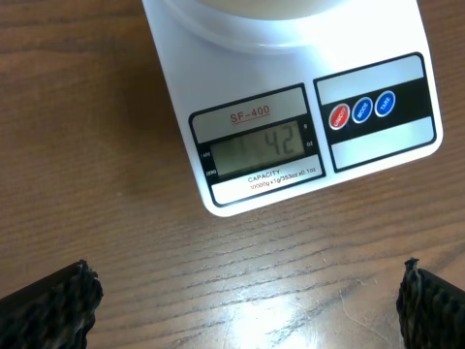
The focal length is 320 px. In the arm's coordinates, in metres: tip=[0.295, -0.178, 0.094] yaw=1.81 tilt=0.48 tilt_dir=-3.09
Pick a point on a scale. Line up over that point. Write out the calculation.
Scale: pixel (303, 93)
Where the gripper would land: (233, 232)
Error right in the image ≈ 0.037 m
Error up in the image ≈ 0.081 m
Image right, in the arm's axes = (cos(yaw), sin(yaw)) = (cos(1.81), sin(1.81)) = (-0.237, 0.972)
Image up, in the arm's axes = (-sin(yaw), cos(yaw)) = (-0.972, -0.237)
Move = error right · image right + error up · image up = 0.037 · (-0.237, 0.972) + 0.081 · (-0.972, -0.237) = (-0.088, 0.017) m
New position = tip + move = (0.295, -0.178) + (-0.088, 0.017) = (0.207, -0.161) m
Length of the move = √((-0.088)² + 0.017²) = 0.090 m
Already lined up (within 0.02 m)? 0.090 ≥ 0.02, so no
